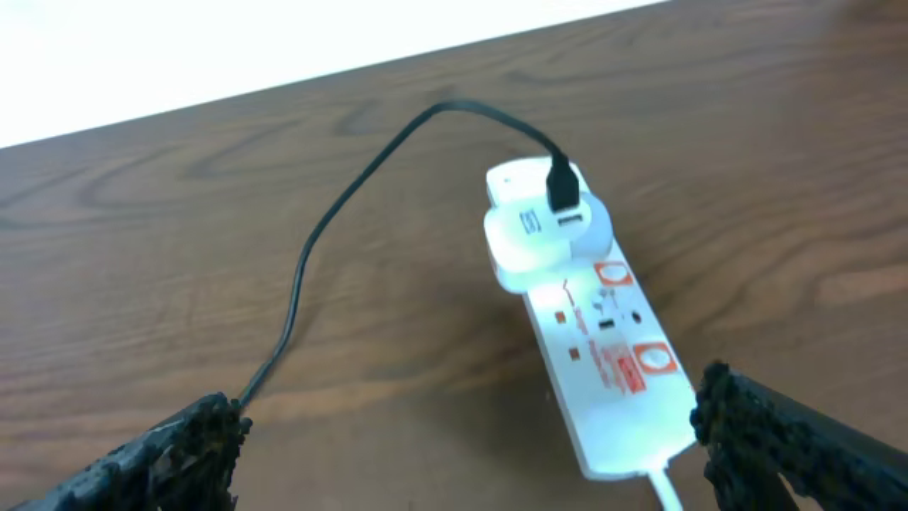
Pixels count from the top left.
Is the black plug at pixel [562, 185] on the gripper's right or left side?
right
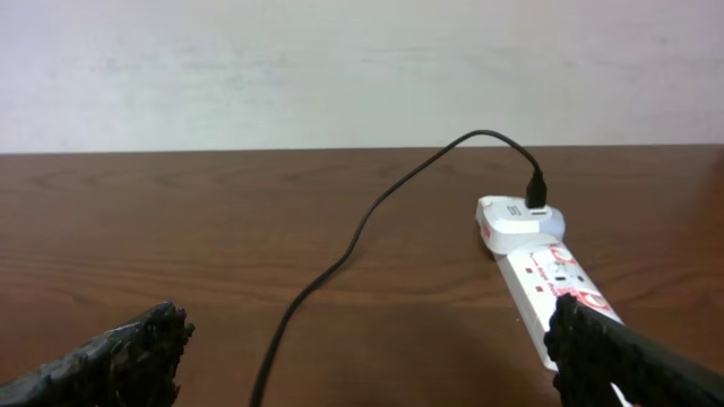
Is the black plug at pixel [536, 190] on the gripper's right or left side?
right
